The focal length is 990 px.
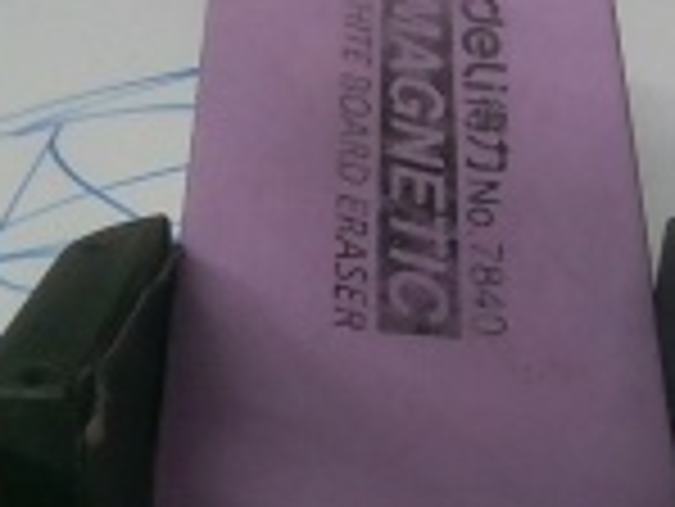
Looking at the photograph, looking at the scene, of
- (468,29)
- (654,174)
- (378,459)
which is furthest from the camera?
(654,174)

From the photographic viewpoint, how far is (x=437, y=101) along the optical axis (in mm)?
103

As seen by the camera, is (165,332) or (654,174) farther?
(654,174)

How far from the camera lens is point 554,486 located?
0.286 feet

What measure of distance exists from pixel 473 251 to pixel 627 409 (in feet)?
0.07

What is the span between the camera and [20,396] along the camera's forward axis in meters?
0.07

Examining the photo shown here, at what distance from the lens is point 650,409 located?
0.298ft

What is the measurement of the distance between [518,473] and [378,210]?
0.03 m

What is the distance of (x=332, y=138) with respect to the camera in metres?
0.10

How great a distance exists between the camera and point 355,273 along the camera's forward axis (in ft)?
0.31

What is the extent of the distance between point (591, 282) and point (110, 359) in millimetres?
47

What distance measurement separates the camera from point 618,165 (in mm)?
101

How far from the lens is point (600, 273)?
0.315ft

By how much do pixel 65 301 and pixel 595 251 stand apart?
1.98 inches

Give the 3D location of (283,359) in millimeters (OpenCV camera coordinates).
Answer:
(-5, 10, 90)

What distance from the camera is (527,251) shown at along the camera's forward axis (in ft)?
0.32

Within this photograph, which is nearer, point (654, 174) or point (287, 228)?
point (287, 228)

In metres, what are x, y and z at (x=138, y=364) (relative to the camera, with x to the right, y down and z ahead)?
(-0.016, 0.009, 0.081)

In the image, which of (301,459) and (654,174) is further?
(654,174)

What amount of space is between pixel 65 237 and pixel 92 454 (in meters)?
0.18

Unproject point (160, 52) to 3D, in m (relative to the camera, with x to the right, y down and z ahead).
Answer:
(-0.050, -0.057, 0.274)

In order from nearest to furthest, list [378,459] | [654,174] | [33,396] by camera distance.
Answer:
[33,396] → [378,459] → [654,174]
